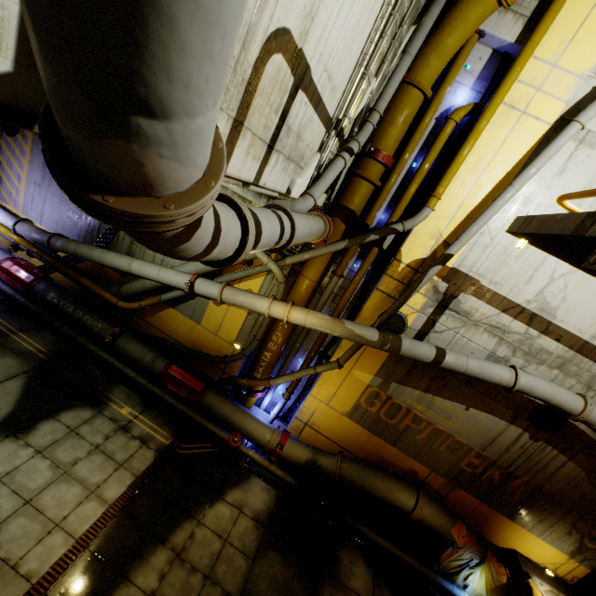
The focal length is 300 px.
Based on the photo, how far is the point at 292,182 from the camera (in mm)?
4656

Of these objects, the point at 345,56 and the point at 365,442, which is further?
the point at 365,442

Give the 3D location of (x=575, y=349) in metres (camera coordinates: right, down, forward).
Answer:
(6.85, 1.28, 7.36)

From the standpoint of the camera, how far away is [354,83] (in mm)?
4566

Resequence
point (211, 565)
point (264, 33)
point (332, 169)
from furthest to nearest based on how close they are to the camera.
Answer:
point (211, 565), point (332, 169), point (264, 33)

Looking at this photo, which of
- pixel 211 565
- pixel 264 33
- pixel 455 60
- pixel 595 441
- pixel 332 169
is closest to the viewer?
pixel 264 33

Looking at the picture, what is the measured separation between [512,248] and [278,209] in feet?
20.9

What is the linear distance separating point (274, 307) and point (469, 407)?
6.15 metres

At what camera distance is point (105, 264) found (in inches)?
356

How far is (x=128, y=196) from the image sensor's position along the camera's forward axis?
109 cm

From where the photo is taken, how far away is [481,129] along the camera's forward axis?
6520 millimetres

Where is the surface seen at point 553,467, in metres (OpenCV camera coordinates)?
(6.98, 4.62, 8.14)

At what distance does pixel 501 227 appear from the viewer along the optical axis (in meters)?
7.18

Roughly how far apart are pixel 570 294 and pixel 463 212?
318 centimetres

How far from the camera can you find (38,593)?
4871mm

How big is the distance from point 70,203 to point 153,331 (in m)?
5.25

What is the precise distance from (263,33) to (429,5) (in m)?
6.52

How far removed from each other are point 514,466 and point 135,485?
32.8ft

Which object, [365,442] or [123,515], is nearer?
[123,515]

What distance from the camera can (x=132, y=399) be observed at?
874 cm

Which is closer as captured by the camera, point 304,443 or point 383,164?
point 383,164

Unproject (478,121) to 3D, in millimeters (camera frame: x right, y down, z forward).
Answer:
(3938, -3856, 6512)

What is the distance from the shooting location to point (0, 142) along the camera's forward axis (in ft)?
34.5
